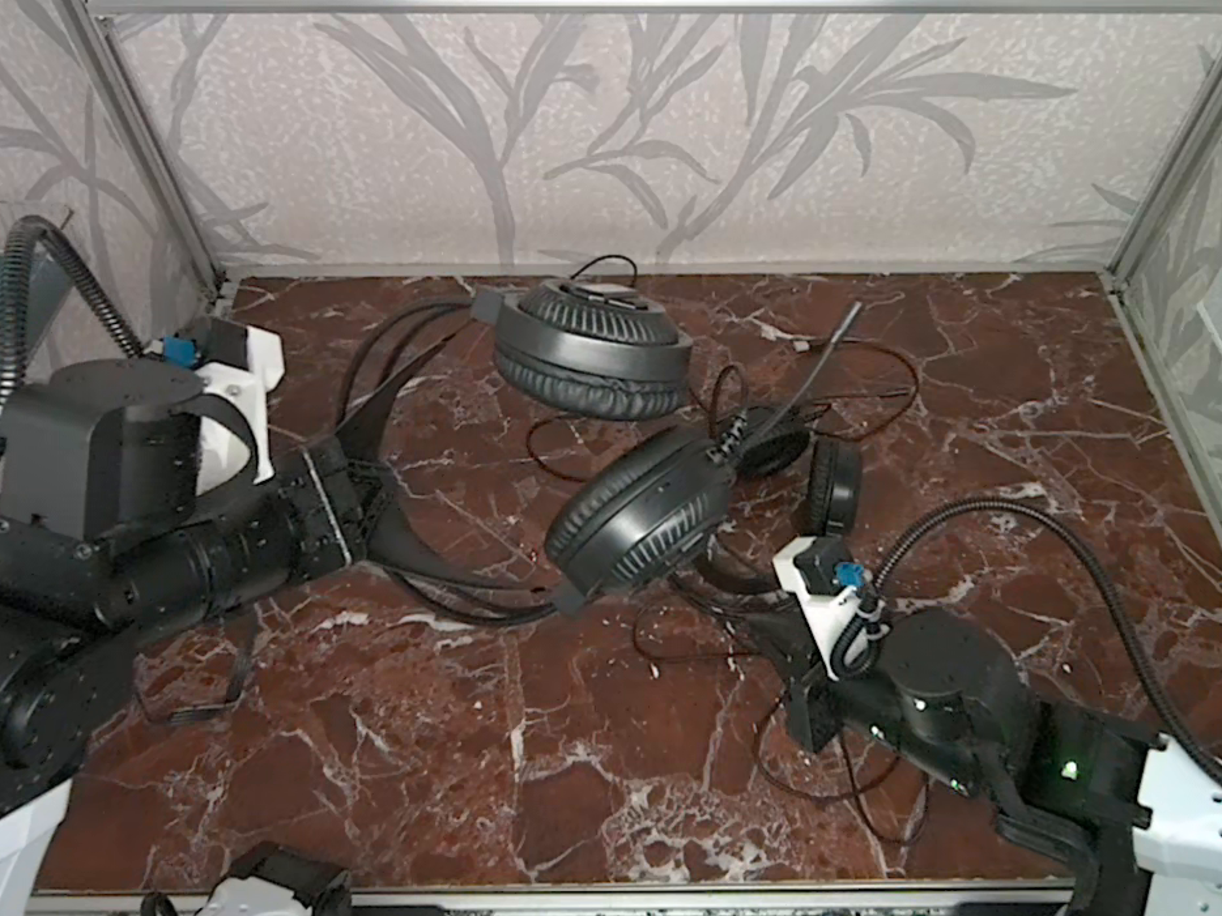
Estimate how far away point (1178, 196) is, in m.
1.147
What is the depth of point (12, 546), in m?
0.372
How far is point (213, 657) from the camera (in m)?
0.915
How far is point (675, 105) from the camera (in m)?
1.099
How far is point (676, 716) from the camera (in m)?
0.877
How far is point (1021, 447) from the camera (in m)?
1.069
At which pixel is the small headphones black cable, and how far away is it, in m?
(801, 345), 1.160 m
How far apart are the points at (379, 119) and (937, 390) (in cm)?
71.7
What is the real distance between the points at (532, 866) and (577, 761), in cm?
9.1
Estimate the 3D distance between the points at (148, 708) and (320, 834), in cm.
21.0
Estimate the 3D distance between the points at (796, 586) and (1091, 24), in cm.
73.6
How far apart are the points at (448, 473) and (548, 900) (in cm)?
43.2
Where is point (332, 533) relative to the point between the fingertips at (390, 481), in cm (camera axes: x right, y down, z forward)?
-0.1, 1.1, -10.9
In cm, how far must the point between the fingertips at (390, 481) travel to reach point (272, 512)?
11.2
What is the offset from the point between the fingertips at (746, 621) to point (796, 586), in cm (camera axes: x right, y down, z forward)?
2.1, -5.2, -10.1
